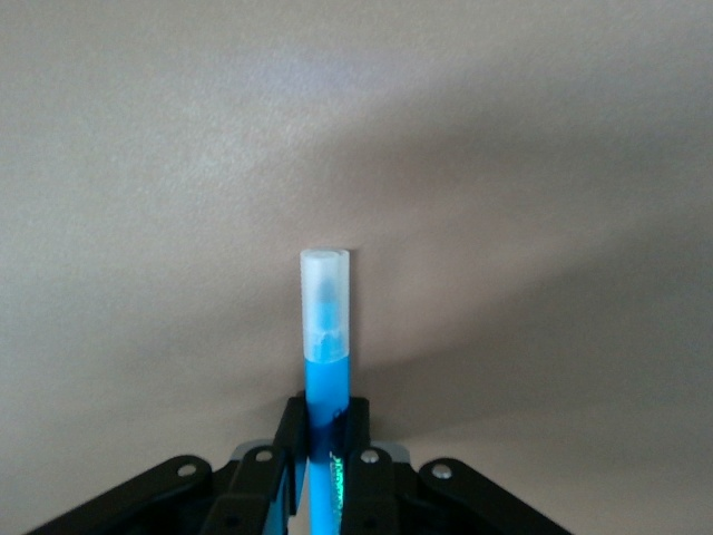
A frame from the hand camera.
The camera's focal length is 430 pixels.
(1) depth from camera for pixel (565, 488)
In m, please. Roughly is fine. Number only.
Solution: 0.16
(2) Determine the additional camera distance of pixel (287, 394) over pixel (362, 144). In m, please. Roughly is fine. Number only.
Solution: 0.03
(3) What's the range from the camera to pixel (42, 77)? In m, please. Roughly is fine. Number only.
Solution: 0.14
(4) For the log: distance between pixel (565, 488) and pixel (287, 394)? In m, please. Roughly is fine. Number only.
Solution: 0.11
(5) Report the depth value at pixel (114, 154). In m, please. Roughly is fine. Number only.
Solution: 0.14
(6) Is pixel (660, 64) less than 0.3 meters away from where the picture was taken? Write 1 for yes and 0 for no.
Solution: 1
(7) From this vantage point, how far off is pixel (607, 269)? In m, please. Roughly is fine. Number only.
Solution: 0.14
(8) What's the spatial distance between pixel (660, 64) and pixel (42, 77)? In m, please. Roughly is fine. Number only.
Solution: 0.19
